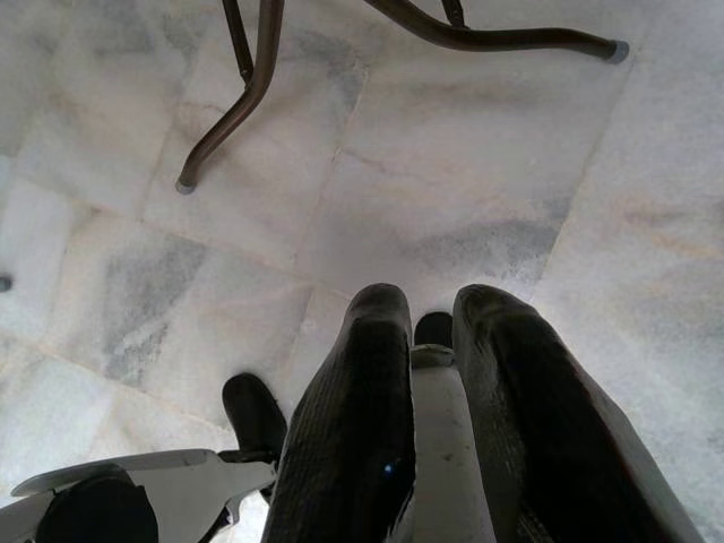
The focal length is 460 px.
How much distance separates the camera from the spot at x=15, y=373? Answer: Roughly 76.9 cm
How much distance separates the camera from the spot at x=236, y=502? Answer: Roughly 44.7 cm
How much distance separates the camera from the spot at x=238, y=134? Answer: Roughly 71.7 cm
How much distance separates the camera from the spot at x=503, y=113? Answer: Roughly 63.4 cm
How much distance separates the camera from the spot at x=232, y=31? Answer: Roughly 56.1 cm
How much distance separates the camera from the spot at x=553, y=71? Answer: Roughly 62.5 cm
